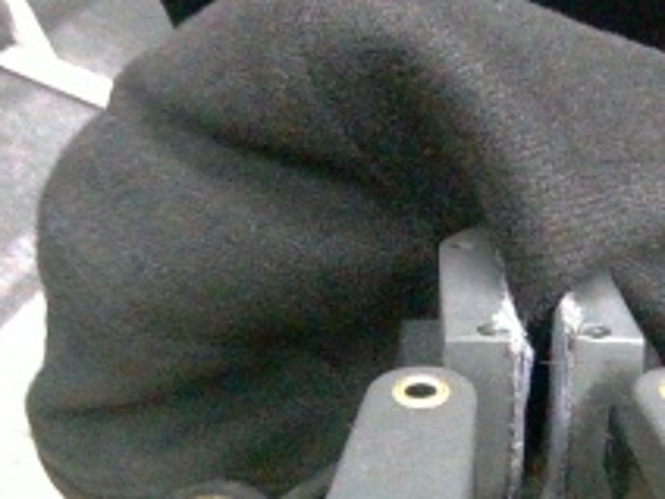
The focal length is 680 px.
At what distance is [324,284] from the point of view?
11.6 cm

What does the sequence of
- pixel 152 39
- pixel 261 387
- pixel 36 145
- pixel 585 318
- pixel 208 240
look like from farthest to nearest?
pixel 152 39 → pixel 36 145 → pixel 261 387 → pixel 208 240 → pixel 585 318

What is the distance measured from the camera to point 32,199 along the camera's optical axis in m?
1.536

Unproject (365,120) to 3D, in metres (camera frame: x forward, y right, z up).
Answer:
(0.096, 0.005, 0.018)

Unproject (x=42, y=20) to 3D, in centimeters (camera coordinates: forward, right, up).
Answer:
(197.4, -76.4, 61.6)

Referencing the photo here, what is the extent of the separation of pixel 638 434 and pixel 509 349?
0.018m

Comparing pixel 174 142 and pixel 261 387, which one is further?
pixel 261 387

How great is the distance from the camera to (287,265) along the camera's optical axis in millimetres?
113

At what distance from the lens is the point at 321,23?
91mm

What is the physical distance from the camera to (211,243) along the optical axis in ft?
0.376

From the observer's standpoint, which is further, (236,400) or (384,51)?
(236,400)

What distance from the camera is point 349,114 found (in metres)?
0.096

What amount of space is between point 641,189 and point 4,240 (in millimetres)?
1549

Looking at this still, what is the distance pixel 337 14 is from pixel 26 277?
56.72 inches

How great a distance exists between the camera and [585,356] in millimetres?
77

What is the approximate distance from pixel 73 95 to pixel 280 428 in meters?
1.718

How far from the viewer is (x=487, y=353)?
0.079 metres
